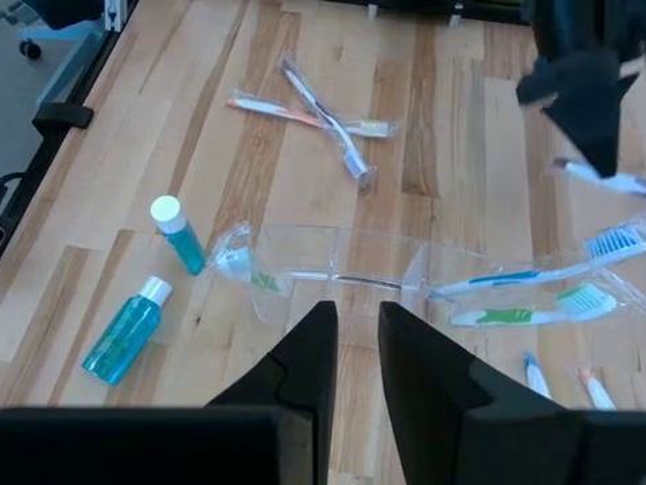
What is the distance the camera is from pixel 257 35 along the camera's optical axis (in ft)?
1.783

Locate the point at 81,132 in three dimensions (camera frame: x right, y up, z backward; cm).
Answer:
(-26.0, 11.8, -46.5)

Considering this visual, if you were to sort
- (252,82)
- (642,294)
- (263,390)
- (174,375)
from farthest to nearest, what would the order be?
(252,82), (642,294), (174,375), (263,390)

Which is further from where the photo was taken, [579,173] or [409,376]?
[579,173]

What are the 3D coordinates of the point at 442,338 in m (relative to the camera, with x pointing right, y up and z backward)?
(0.022, -0.018, -0.083)

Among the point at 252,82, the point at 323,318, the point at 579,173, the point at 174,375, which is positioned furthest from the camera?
the point at 252,82

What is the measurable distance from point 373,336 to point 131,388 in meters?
0.205

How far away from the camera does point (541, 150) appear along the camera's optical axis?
0.478 metres

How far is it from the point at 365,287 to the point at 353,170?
126 millimetres

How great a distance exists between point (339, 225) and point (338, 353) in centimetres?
12.3

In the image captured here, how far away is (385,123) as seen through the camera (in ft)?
1.581

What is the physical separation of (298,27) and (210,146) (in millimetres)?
211

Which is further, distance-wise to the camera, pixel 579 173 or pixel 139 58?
pixel 139 58

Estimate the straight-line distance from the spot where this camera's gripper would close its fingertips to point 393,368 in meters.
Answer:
0.022

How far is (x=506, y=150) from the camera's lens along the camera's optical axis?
1.562 feet

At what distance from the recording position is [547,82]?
278 mm

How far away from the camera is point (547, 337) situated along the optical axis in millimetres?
383

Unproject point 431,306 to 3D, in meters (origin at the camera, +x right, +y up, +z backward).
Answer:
(0.097, -0.057, -0.392)

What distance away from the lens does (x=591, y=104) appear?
319 mm

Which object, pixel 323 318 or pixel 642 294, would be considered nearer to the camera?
pixel 323 318

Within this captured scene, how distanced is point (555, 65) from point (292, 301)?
0.264m

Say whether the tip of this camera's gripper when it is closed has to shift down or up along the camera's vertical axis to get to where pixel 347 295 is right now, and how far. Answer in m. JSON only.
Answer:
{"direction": "down", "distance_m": 0.029}

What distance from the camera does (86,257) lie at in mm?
400

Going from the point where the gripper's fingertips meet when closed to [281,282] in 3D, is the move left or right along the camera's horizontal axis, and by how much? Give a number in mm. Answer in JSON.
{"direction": "left", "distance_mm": 46}

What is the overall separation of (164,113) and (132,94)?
0.049 meters

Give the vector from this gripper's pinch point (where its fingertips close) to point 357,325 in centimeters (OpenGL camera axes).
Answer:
(2.1, -5.3, -27.3)

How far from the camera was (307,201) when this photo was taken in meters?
0.437
